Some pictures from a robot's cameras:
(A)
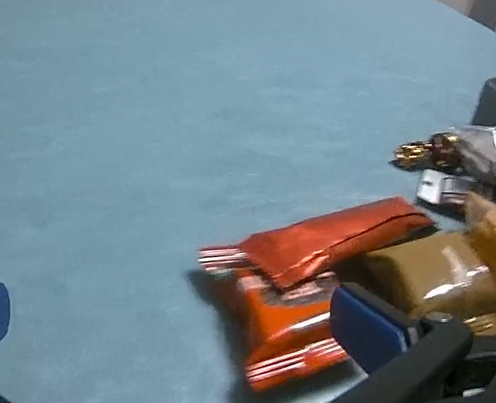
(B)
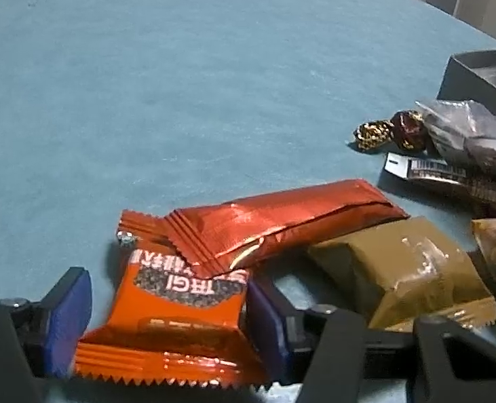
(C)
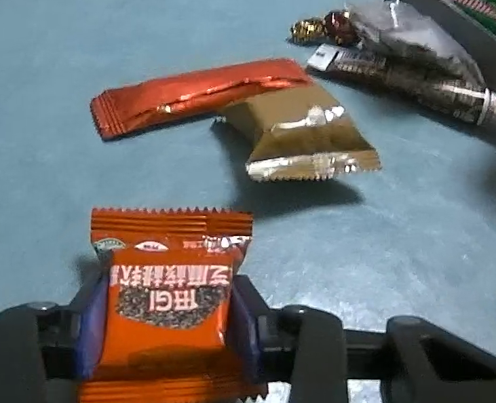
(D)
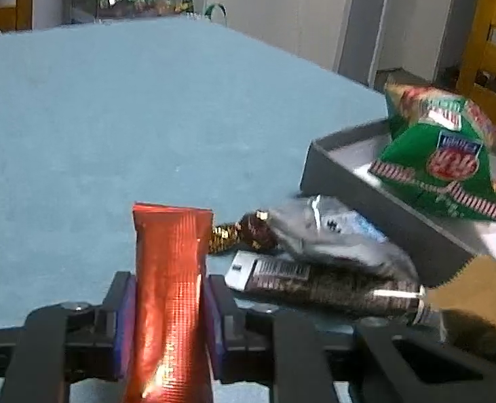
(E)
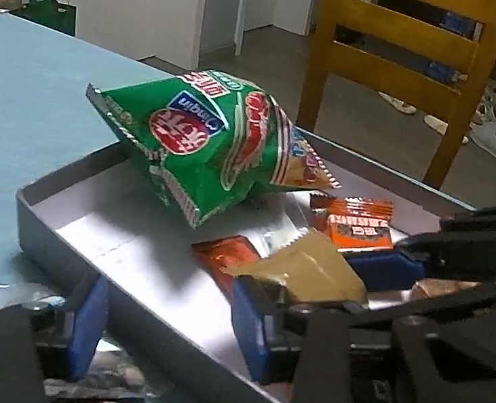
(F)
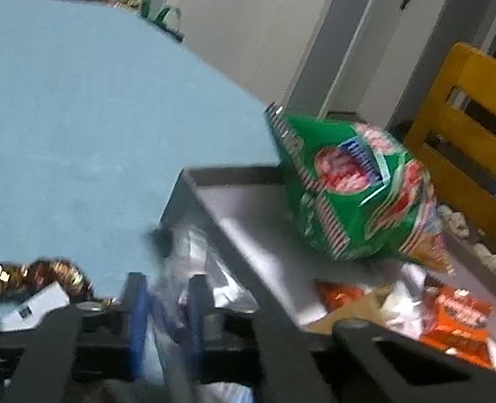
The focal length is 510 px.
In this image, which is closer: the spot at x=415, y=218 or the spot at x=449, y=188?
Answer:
Should be the spot at x=415, y=218.
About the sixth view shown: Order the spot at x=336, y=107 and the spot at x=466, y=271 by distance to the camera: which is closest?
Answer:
The spot at x=466, y=271 is the nearer one.
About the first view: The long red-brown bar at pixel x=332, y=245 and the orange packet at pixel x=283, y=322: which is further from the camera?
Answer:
The long red-brown bar, I'd say.
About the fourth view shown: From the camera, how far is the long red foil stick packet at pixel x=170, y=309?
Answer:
Looks like 146 mm.
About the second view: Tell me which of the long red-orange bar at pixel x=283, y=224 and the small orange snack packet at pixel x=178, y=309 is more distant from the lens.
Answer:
The long red-orange bar is the farther one.
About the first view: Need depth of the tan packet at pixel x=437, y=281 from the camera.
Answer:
Its depth is about 197 mm.
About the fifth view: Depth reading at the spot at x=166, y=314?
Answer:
Its depth is about 248 mm.
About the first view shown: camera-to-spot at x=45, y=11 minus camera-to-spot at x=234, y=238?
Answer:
by 196 mm
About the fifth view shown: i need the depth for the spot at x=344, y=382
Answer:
The camera is 78 mm from the spot at x=344, y=382.
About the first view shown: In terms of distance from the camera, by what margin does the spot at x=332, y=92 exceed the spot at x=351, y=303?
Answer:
Estimated 242 mm.
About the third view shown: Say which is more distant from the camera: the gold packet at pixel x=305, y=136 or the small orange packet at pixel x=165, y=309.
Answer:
The gold packet is further.
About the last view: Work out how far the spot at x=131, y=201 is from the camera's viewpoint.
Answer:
Its depth is about 299 mm.
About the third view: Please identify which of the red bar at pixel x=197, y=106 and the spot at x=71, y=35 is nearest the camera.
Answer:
The red bar at pixel x=197, y=106 is closer.
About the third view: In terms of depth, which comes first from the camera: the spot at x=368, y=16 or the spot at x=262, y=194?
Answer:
Going with the spot at x=262, y=194.
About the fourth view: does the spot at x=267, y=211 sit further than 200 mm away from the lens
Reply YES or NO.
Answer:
YES
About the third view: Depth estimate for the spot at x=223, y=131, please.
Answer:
247 mm, roughly.
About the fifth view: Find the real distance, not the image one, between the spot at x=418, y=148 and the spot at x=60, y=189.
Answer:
2187 mm or so.
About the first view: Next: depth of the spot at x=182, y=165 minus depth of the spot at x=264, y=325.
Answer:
It's 102 mm deeper.
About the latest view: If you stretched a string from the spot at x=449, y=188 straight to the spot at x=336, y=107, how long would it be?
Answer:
They're about 2198 mm apart.
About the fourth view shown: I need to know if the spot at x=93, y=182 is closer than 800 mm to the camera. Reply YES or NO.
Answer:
YES
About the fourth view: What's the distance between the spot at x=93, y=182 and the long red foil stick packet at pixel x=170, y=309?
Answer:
approx 216 mm
